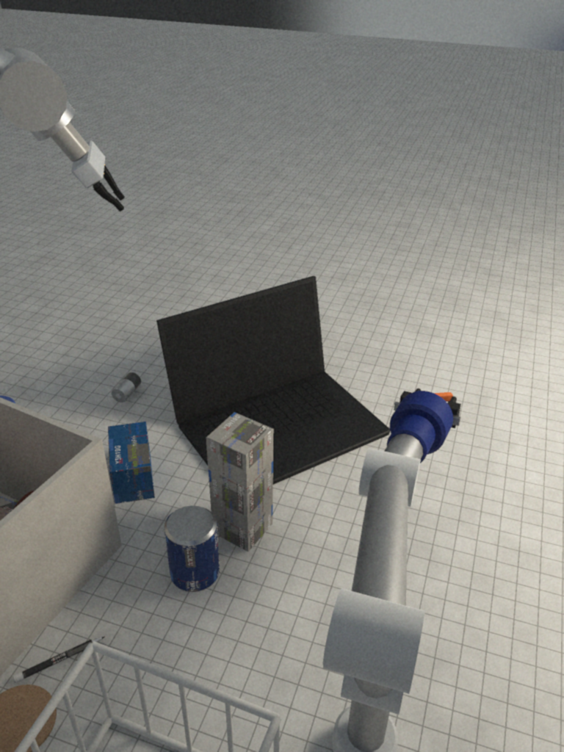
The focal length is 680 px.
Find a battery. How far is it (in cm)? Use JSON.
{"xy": [126, 387], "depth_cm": 135.6}
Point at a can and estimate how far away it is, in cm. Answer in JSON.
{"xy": [192, 548], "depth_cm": 94.3}
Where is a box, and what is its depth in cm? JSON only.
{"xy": [130, 463], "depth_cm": 111.6}
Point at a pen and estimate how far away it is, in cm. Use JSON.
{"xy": [53, 660], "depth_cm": 90.3}
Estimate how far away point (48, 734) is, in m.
0.831
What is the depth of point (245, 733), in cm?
83.9
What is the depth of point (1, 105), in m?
1.051
